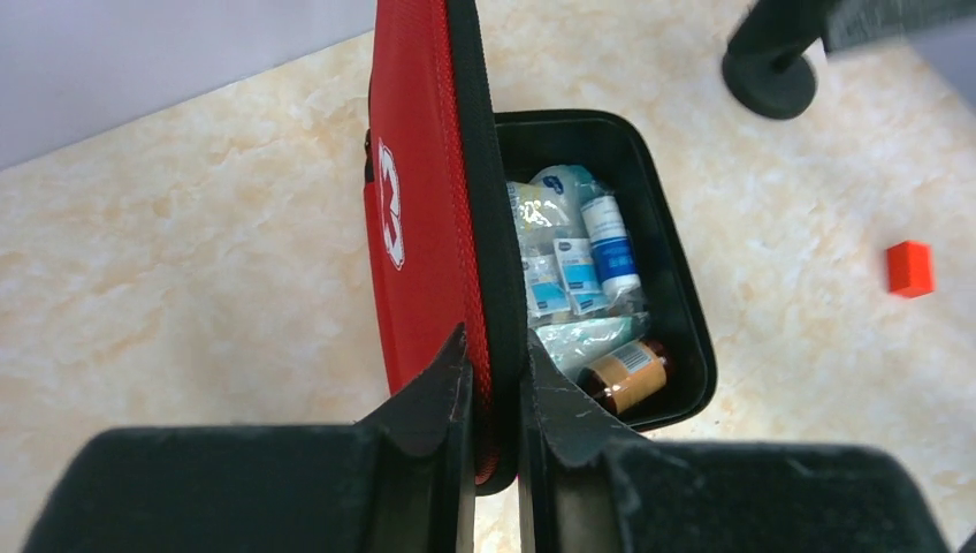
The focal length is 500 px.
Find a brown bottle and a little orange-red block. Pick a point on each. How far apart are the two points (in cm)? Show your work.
Brown bottle: pixel (632, 371), depth ≈ 37.0 cm
Little orange-red block: pixel (909, 256), depth ≈ 49.1 cm
Gap in the image plane ≈ 32.5 cm
Depth gap = 49.1 − 37.0 = 12.1 cm
Total distance = √(gap in the image plane² + depth gap²) = √(32.5² + 12.1²) = 34.7 cm
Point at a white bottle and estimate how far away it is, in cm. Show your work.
Location: (618, 277)
Edge pixels: (592, 253), (629, 243)
Span in pixels = √((629 − 592)² + (253 − 243)²) = 38 px
Real span ≈ 3.1 cm
Depth = focal length × real span ÷ span in pixels = 500 × 3.1 ÷ 38 = 40.8 cm
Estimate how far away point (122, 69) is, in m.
0.397
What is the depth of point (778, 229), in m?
0.505
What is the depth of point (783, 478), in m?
0.031
